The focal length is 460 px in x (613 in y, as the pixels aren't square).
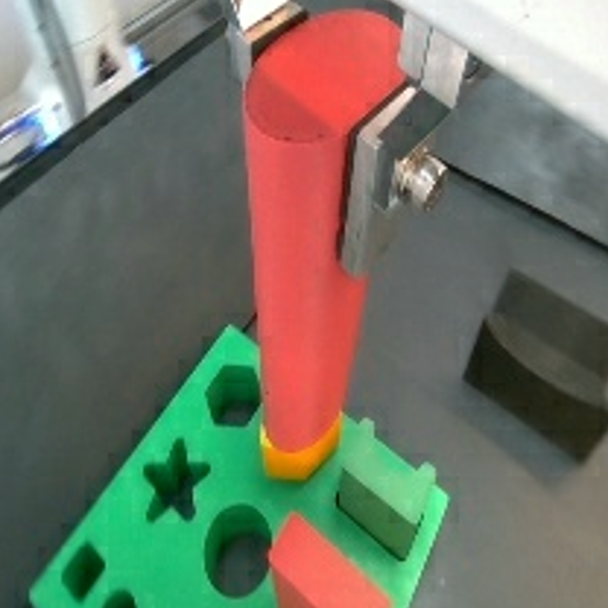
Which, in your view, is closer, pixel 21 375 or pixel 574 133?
pixel 21 375

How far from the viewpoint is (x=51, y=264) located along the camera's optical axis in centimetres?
38.9

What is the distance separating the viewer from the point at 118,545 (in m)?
0.349

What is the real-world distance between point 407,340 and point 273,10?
0.398 meters

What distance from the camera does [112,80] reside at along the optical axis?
1.939 feet

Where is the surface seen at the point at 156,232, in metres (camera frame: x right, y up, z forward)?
(-0.147, 0.053, 0.448)

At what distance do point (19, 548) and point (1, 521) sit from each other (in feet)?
0.073

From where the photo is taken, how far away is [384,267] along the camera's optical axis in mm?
553

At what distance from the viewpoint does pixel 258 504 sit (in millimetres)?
364

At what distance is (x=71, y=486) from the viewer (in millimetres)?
395

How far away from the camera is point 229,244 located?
1.628 ft

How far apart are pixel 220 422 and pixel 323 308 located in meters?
0.307

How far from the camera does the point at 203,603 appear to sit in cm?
32.9

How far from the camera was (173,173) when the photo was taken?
0.460 metres

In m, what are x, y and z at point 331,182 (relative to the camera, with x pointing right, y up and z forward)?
(0.008, 0.026, 0.133)

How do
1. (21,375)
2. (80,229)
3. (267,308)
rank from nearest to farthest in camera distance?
1. (267,308)
2. (21,375)
3. (80,229)

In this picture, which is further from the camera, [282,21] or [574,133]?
[574,133]

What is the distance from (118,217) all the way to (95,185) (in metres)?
0.030

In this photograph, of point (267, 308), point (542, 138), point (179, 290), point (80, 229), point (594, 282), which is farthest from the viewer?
point (542, 138)

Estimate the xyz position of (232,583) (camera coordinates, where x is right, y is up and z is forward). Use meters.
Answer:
(-0.059, -0.173, 0.378)

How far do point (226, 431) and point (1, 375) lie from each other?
0.616ft

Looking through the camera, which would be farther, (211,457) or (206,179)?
(206,179)
